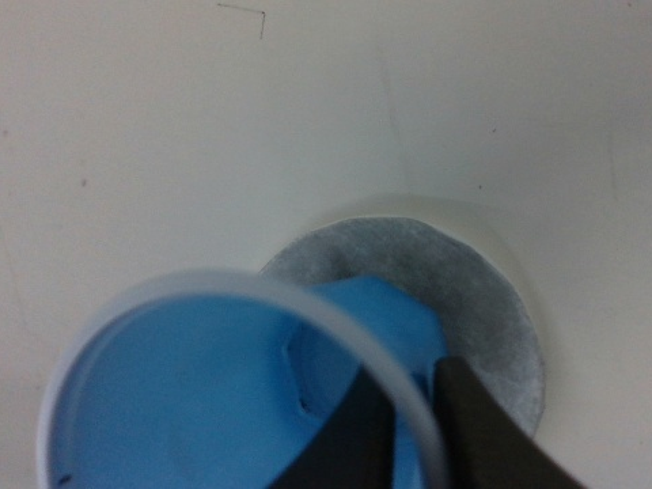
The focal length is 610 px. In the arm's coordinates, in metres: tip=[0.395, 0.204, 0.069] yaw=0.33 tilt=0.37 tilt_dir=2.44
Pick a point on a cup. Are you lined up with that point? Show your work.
Cup: at (237, 394)
Spot straight below the gripper: (412, 406)
Error right in the image: about -0.050 m
Error up in the image: about -0.009 m
Image right, in the arm's axes = (cos(yaw), sin(yaw)) = (cos(0.33), sin(0.33)) = (0.946, 0.324)
Image up, in the arm's axes = (-sin(yaw), cos(yaw)) = (-0.324, 0.946)
Move = error right * image right + error up * image up = -0.050 * (0.946, 0.324) + (-0.009) * (-0.324, 0.946) = (-0.044, -0.025) m
Target = tip + move = (0.395, 0.204) + (-0.044, -0.025) = (0.351, 0.179) m
Distance to move = sqrt((-0.044)^2 + (-0.025)^2) = 0.051 m
Lined up (within 0.02 m)? 0.051 >= 0.02, so no
